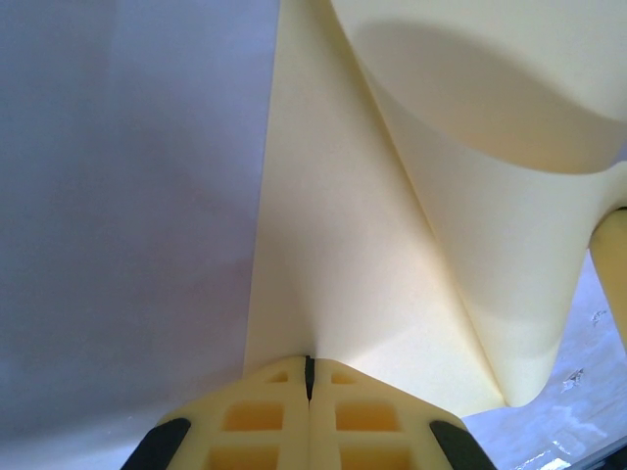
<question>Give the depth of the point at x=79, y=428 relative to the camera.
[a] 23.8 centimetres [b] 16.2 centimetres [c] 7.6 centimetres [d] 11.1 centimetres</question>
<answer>c</answer>
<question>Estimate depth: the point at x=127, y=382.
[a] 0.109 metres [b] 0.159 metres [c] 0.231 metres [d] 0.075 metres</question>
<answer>d</answer>
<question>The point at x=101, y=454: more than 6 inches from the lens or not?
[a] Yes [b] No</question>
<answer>b</answer>
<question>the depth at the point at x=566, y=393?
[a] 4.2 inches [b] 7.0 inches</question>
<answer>b</answer>
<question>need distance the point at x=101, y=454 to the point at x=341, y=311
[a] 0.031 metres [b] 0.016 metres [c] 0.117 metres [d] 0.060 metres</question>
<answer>d</answer>
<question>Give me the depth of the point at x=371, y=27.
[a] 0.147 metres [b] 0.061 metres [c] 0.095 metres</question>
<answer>b</answer>
